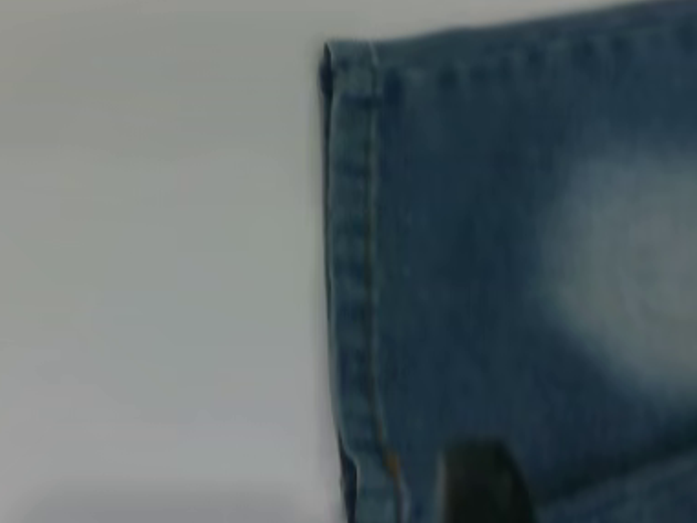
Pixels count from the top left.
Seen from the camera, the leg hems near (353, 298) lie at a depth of 17 inches.
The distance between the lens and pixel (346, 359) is 16 inches.
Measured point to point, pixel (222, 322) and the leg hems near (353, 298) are 2 inches apart.
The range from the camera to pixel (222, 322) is 16 inches.
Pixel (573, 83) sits 18 inches from the camera.
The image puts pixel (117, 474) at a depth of 16 inches.
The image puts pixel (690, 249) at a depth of 17 inches.
